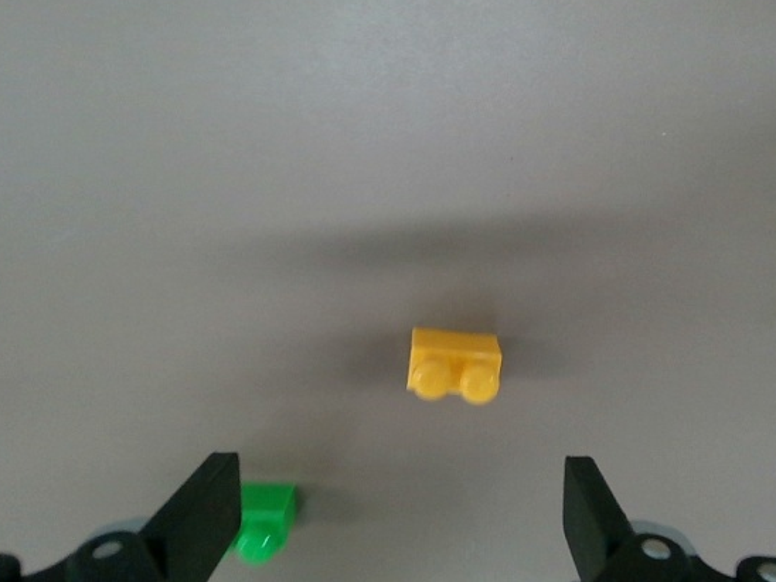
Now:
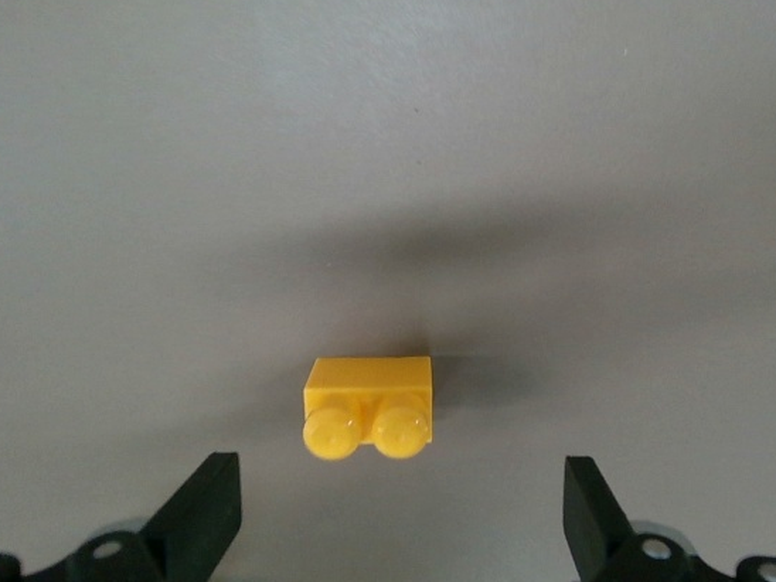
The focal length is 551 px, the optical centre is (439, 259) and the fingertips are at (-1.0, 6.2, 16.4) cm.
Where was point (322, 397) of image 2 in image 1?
[425, 354]
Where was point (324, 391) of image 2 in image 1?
[427, 350]
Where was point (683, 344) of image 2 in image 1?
[680, 346]
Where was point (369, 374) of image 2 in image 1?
[457, 342]
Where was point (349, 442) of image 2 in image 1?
[443, 387]
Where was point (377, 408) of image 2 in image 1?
[463, 366]
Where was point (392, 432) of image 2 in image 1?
[474, 384]
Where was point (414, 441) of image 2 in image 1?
[488, 391]
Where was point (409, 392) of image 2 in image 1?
[486, 358]
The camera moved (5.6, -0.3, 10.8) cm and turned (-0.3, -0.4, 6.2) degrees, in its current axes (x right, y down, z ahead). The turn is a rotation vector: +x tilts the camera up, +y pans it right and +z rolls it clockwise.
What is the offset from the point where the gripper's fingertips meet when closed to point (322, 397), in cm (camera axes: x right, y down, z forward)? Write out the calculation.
Match in image 1: (425, 354)
Lens distortion: small
Without the rotation = (425, 354) rotated by (0.3, 0.4, -6.2) degrees = (439, 352)
Parallax in x = 439 - 322 = 117 px
Pixels from centre = 439 - 439 = 0 px
Depth = (focal length * move right - pixels from centre * move ahead) / parallax = (551 * 5.6 - 0 * 10.8) / 117 = (3085.6 - 0) / 117 = 3085.6 / 117 = 26.4 cm
Right of the camera = (x - centre x) * depth / focal length = (322 - 439) * 26.4 / 551 = -5.6 cm
Down from the camera = (y - centre y) * depth / focal length = (397 - 259) * 26.4 / 551 = 6.6 cm
From the fingertips = (right, down, depth) - fingertips = (-5.6, 6.6, 26.4) - (-1.0, 6.2, 16.4) = (-4.6, 0.4, 10.0) cm
Would closing now pinch that exact spot? no
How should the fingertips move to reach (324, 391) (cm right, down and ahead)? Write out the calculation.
Match in image 1: (427, 350)
Lens distortion: small
Without the rotation = (427, 350) rotated by (0.3, 0.4, -6.2) degrees = (441, 348)
Parallax in x = 441 - 324 = 117 px
Pixels from centre = 441 - 439 = 2 px
Depth = (focal length * move right - pixels from centre * move ahead) / parallax = (551 * 5.6 - 2 * 10.8) / 117 = (3085.6 - 21.6) / 117 = 3064 / 117 = 26.2 cm
Right of the camera = (x - centre x) * depth / focal length = (324 - 439) * 26.2 / 551 = -5.5 cm
Down from the camera = (y - centre y) * depth / focal length = (391 - 259) * 26.2 / 551 = 6.3 cm
From the fingertips = (right, down, depth) - fingertips = (-5.5, 6.3, 26.2) - (-1.0, 6.2, 16.4) = (-4.5, 0.1, 9.8) cm
Would closing now pinch that exact spot? no
